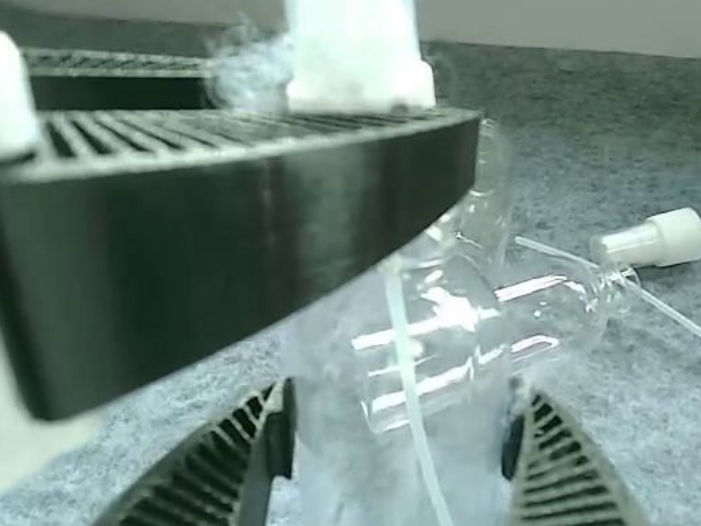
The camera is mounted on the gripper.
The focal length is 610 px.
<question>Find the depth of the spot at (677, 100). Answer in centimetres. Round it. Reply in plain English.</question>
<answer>In camera coordinates, the spot at (677, 100) has a depth of 37 cm.</answer>
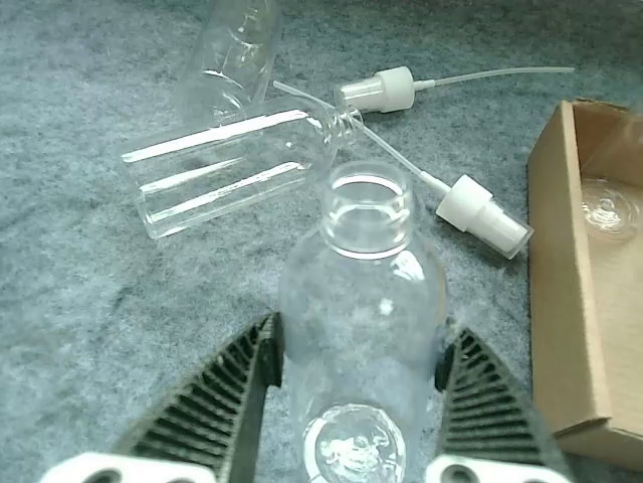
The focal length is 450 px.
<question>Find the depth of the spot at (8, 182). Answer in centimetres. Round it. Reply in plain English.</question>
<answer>In camera coordinates, the spot at (8, 182) has a depth of 22 cm.</answer>
